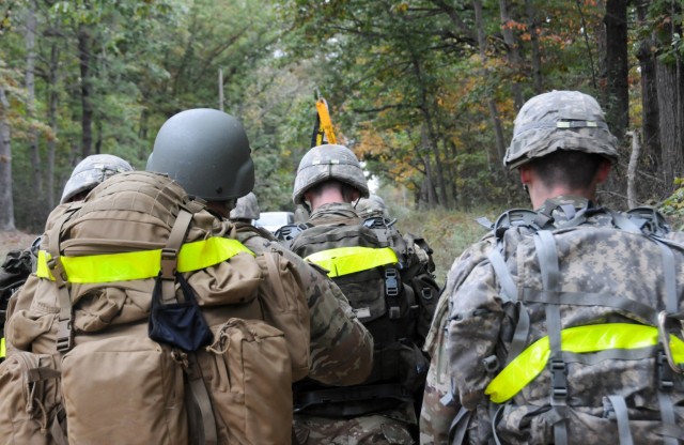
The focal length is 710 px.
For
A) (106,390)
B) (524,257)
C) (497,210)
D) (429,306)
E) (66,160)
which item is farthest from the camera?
(66,160)

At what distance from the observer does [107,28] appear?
22.3 metres

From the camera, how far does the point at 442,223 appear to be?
1695 cm

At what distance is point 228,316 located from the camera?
218 centimetres

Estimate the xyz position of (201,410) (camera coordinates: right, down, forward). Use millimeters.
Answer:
(-409, 545, 2078)

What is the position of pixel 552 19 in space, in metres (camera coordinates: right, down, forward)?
(4.16, -4.01, 14.16)

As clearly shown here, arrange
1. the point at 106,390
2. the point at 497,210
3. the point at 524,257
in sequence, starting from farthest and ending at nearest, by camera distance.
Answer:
1. the point at 497,210
2. the point at 524,257
3. the point at 106,390

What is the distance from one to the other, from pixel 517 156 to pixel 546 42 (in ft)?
40.7

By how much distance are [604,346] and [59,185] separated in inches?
1354

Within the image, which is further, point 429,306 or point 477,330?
point 429,306

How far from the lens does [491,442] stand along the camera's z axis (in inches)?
93.3

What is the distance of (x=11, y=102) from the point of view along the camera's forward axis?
677 inches

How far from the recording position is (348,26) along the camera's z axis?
1831 cm

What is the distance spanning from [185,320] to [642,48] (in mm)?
10171

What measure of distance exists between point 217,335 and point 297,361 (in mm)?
309

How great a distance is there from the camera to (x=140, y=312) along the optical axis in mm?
2092

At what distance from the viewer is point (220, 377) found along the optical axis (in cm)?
209

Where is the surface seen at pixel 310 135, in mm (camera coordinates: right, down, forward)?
(-851, -2351, 19297)

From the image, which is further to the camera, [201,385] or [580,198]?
[580,198]

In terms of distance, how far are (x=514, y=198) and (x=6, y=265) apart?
1342 cm

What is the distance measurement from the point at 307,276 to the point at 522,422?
0.89 m

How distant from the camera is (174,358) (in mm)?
2055

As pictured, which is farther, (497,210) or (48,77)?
(48,77)
